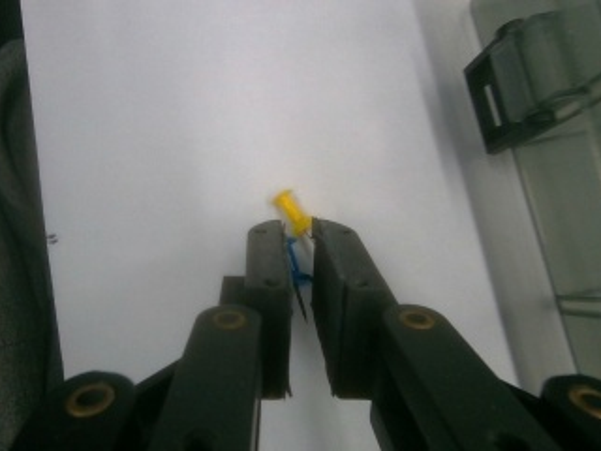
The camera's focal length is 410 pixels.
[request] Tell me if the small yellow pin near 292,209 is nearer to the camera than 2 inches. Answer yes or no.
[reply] No
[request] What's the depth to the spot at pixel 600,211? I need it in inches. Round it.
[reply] About 5 inches
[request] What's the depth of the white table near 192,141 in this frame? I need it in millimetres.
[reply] About 122 millimetres
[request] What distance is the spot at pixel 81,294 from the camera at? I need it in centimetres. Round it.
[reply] About 11 centimetres
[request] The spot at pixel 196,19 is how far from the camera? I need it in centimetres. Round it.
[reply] About 13 centimetres
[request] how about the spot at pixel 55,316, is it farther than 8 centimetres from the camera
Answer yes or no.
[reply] Yes
